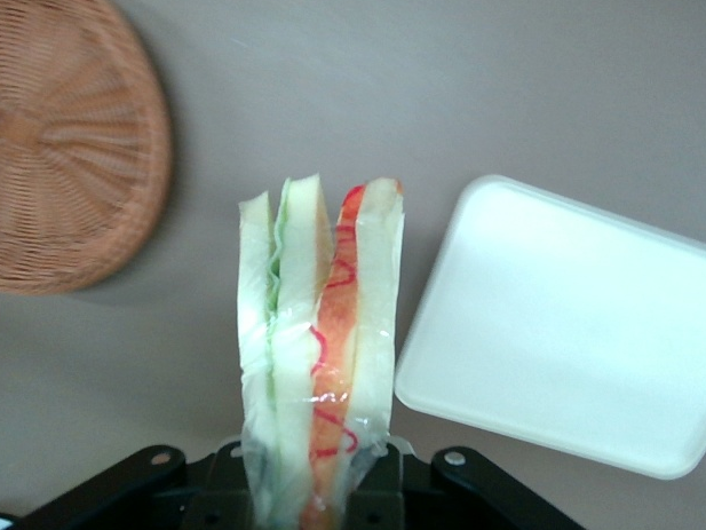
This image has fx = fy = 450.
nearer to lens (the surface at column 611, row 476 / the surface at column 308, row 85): surface at column 308, row 85
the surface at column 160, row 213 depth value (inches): 17.5
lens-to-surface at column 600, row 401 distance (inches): 19.5
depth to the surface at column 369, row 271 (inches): 4.7
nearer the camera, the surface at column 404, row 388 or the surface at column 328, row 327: surface at column 328, row 327
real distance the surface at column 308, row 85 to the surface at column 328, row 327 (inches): 13.8
